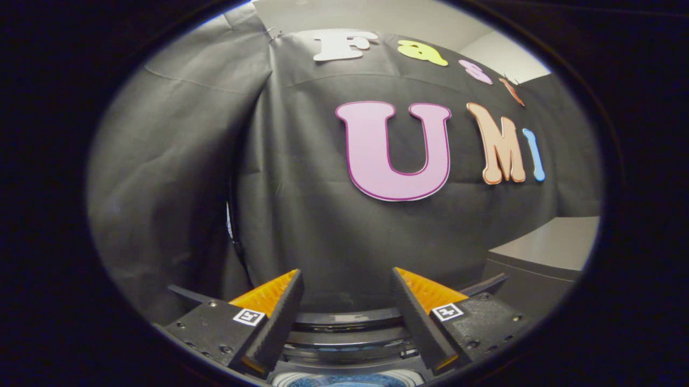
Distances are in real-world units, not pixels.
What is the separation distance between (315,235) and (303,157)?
20.2 cm

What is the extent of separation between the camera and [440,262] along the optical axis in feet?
1.267

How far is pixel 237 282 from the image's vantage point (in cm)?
30.0

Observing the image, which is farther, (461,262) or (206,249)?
(461,262)

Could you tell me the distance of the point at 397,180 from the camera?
1.234ft

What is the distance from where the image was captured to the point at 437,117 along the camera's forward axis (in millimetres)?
353

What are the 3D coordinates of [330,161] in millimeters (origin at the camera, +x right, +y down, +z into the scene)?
(-42, -98, 378)

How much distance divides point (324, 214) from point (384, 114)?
296 mm

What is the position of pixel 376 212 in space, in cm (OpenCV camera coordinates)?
(5.8, 2.9, 38.2)

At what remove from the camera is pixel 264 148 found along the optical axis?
13.86 inches

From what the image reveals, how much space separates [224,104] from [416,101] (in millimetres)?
452

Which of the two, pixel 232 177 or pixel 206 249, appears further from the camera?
pixel 232 177

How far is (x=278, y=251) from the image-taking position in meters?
0.356

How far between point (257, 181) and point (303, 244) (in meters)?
0.188

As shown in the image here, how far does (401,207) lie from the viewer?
0.382 metres

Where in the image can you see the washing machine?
(347, 336)

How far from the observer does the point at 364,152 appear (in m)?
0.373
